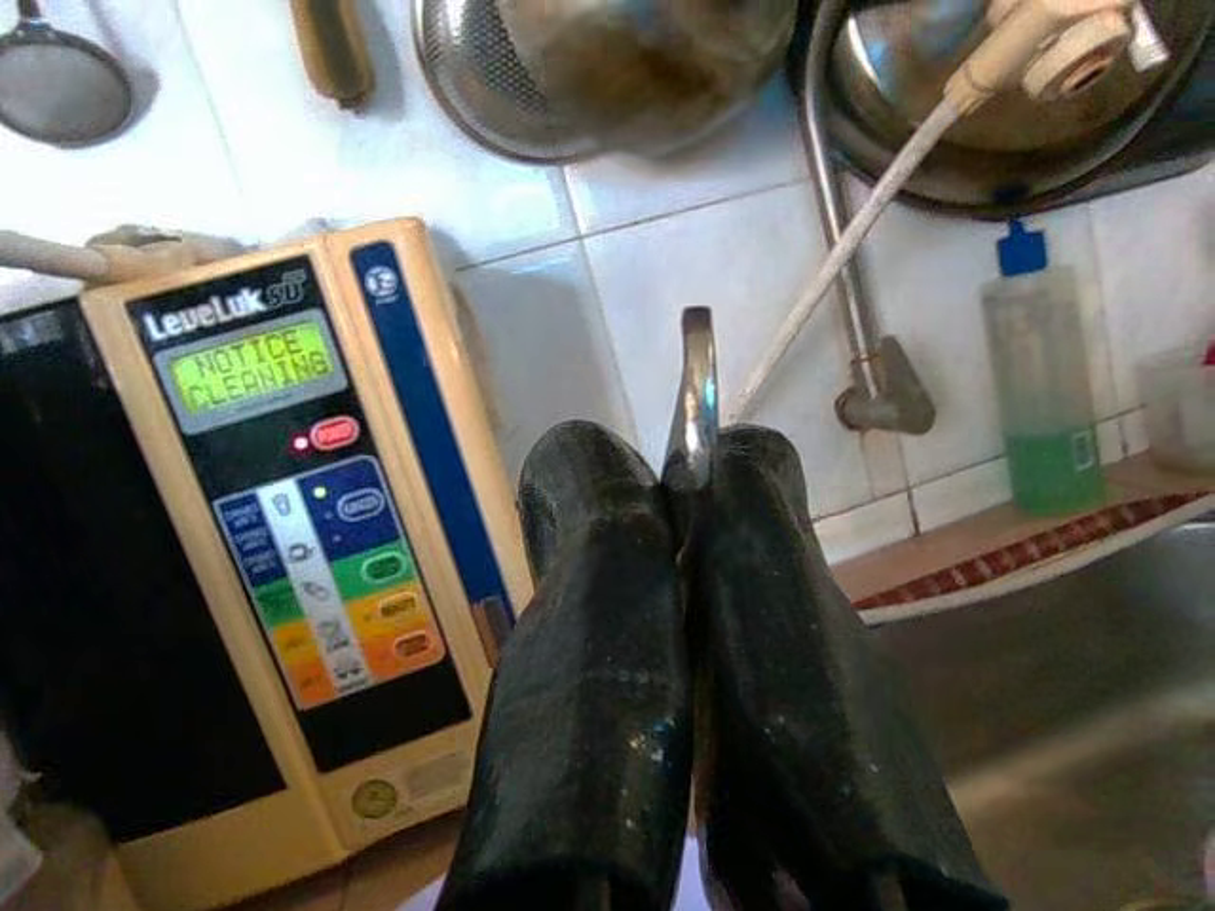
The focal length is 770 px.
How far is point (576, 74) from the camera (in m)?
0.40
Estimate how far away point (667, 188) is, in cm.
50.5
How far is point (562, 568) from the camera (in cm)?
7.1
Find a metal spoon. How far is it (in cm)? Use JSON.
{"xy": [65, 93], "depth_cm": 41.1}
